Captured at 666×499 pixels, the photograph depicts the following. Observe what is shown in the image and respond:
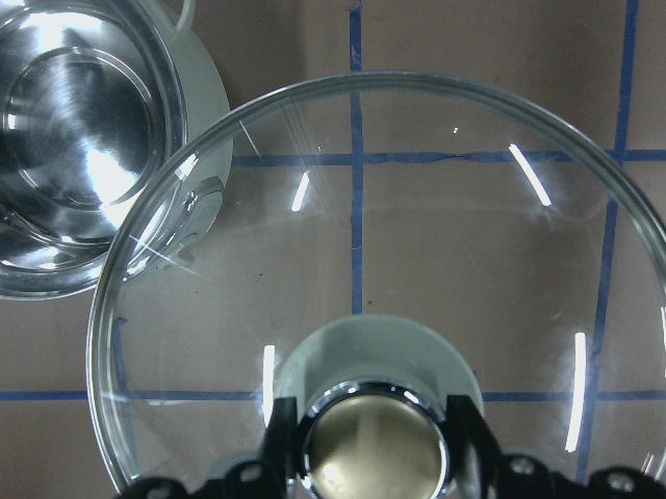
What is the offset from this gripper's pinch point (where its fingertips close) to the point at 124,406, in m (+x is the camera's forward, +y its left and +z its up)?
(0.052, 0.106, -0.011)

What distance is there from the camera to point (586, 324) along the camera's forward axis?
0.452 metres

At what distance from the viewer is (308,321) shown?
0.447 metres

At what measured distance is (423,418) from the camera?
13.5 cm

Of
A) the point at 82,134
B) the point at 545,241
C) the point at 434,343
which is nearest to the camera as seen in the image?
the point at 434,343

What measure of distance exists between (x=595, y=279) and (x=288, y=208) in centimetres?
28.9

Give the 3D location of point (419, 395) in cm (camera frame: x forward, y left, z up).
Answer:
(13.8, -2.3, -4.3)

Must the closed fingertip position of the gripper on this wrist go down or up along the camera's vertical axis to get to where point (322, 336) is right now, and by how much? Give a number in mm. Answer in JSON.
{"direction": "up", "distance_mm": 29}

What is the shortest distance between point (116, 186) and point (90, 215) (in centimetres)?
3.4

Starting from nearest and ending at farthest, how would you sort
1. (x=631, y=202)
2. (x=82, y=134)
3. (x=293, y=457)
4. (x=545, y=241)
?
(x=293, y=457) → (x=631, y=202) → (x=82, y=134) → (x=545, y=241)

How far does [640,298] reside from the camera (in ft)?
1.468

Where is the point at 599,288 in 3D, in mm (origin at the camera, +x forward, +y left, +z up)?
(445, -241, -39)

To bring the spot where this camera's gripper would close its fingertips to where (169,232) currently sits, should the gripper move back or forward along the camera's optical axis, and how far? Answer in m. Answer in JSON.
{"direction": "forward", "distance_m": 0.054}

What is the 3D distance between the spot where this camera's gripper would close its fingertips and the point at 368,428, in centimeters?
2.5

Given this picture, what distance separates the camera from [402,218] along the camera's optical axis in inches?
17.26

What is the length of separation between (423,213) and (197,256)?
0.200 m

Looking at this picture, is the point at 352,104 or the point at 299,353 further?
the point at 352,104

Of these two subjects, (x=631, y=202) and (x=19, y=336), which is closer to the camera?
(x=631, y=202)

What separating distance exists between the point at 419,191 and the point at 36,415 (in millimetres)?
457

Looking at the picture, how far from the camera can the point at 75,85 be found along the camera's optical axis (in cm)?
39.5

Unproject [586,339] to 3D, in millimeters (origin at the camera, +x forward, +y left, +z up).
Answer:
(455, -234, -88)

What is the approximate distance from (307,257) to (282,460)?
12.95 inches

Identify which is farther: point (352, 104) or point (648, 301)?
point (648, 301)

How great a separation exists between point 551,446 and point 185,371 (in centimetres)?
36.1

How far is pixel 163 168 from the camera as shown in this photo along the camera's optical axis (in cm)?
20.2

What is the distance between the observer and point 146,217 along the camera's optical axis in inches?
7.96

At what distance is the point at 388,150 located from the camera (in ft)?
1.383
